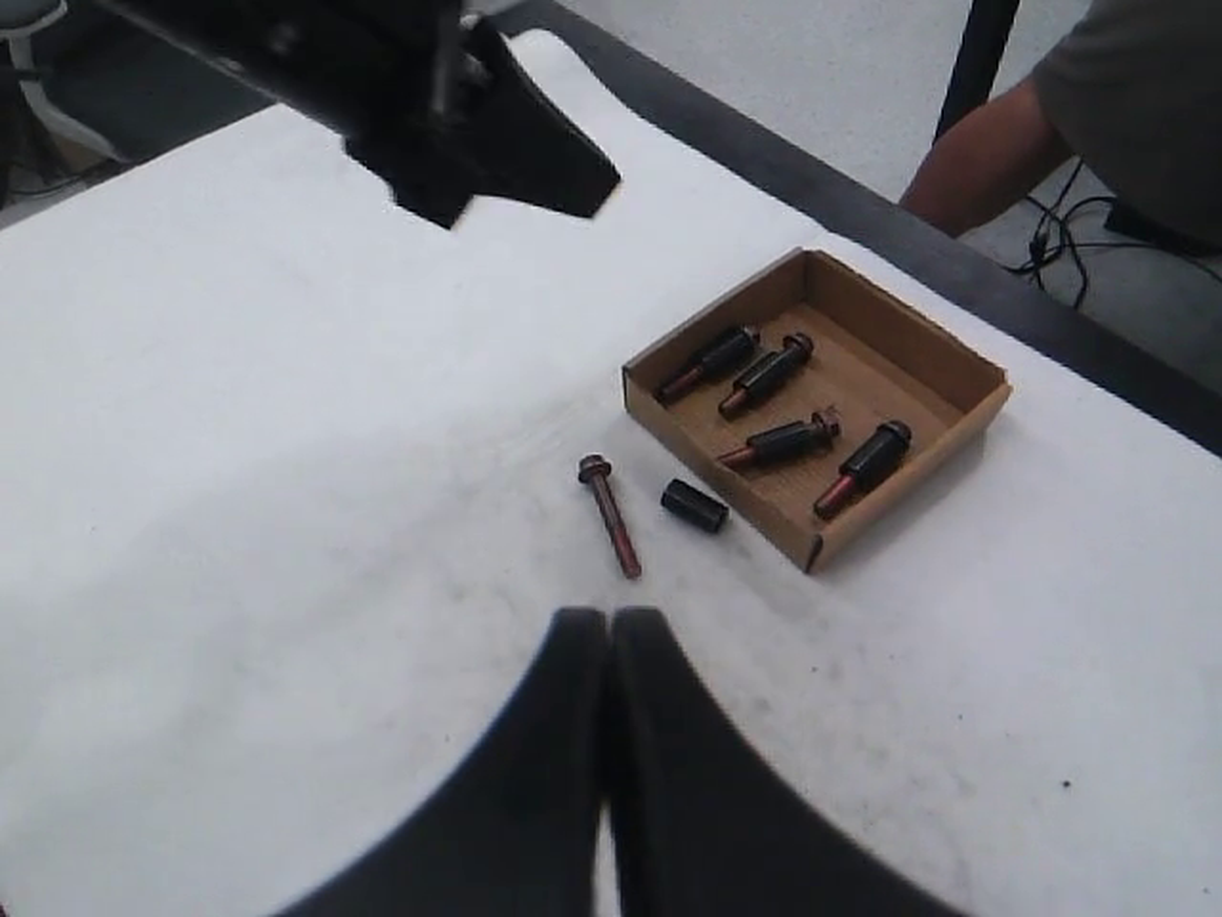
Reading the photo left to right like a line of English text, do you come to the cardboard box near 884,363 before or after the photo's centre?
after
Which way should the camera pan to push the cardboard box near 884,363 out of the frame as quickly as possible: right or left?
left
